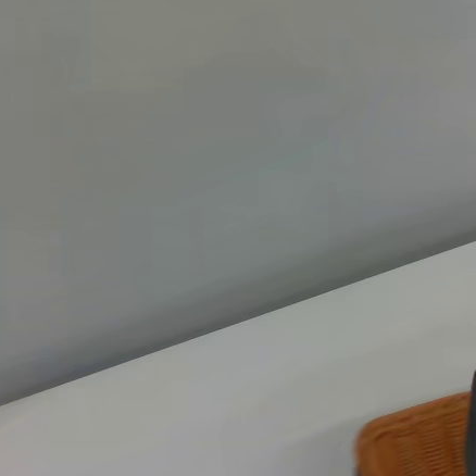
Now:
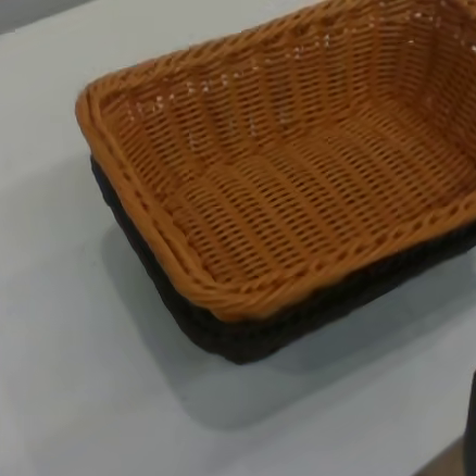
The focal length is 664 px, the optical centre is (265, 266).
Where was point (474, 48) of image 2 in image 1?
out of view
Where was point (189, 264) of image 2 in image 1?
out of view
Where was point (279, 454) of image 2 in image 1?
out of view
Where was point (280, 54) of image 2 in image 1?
out of view
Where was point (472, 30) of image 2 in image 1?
out of view
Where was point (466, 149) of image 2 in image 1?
out of view
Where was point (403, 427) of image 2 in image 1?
out of view
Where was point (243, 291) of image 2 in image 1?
out of view
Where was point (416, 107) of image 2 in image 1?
out of view
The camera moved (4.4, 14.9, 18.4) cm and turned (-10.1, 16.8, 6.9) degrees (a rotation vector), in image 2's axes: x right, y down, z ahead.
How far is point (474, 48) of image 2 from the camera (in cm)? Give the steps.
Match in image 1: out of view, so can't triangulate
Estimated depth ≈ 50.3 cm
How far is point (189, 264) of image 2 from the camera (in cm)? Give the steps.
Match in image 1: out of view, so can't triangulate
Estimated depth ≈ 37.4 cm
